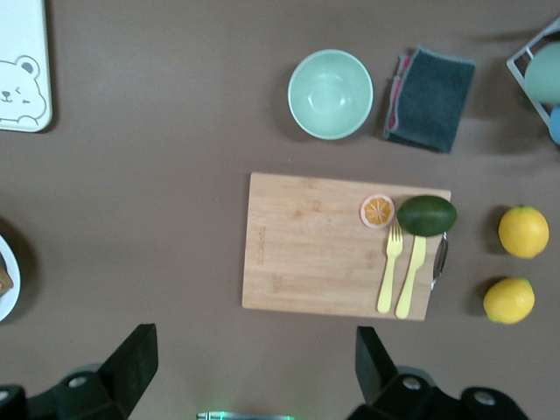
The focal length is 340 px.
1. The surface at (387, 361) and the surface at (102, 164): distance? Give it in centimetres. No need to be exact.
around 55 centimeters
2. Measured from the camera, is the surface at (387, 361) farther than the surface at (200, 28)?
nope
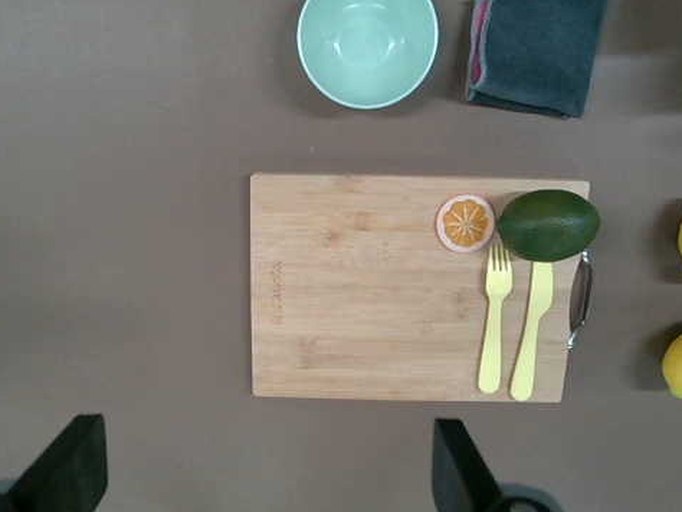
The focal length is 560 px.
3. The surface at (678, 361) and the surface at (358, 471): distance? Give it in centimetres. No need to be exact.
around 35 centimeters
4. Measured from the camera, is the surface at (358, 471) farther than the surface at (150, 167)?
yep
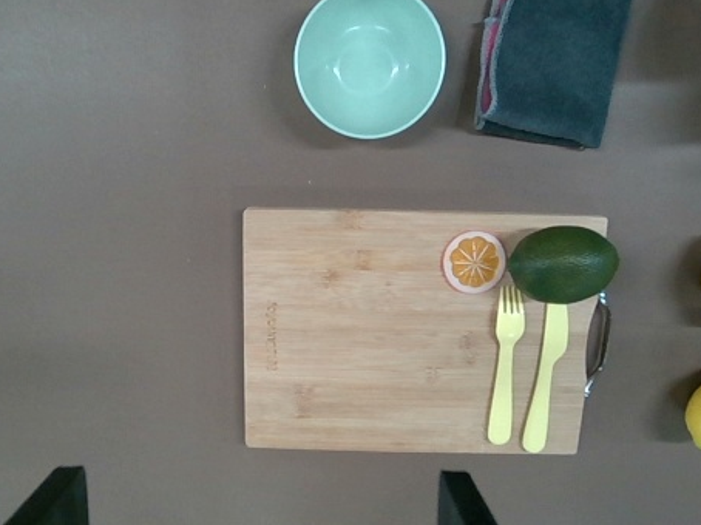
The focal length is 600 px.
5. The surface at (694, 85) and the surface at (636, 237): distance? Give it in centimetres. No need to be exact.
around 14 centimeters
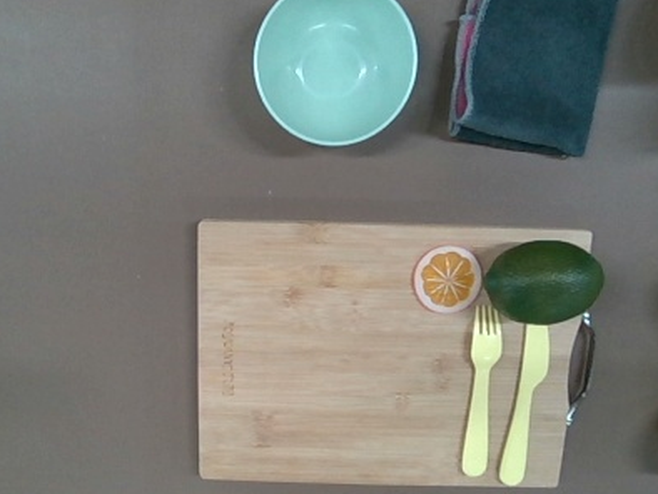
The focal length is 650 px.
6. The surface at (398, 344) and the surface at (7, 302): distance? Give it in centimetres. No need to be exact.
around 35 centimeters
